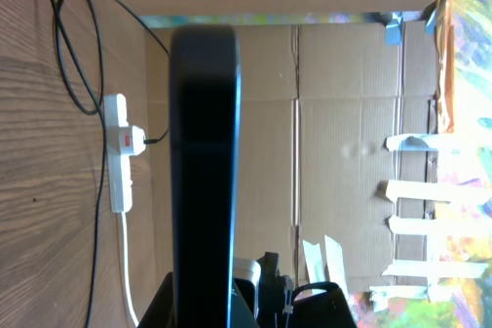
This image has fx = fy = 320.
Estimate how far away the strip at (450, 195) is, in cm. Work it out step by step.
Actual span ≈ 32.9 cm
Endpoints: (385, 190), (489, 198)
Apparent span = √((489 − 385)² + (198 − 190)²) = 104 px
Depth = focal length × actual span / apparent span = 320 × 32.9 / 104 = 101.2 cm
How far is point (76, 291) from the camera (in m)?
0.401
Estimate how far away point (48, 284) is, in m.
0.330
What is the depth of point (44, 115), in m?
0.333
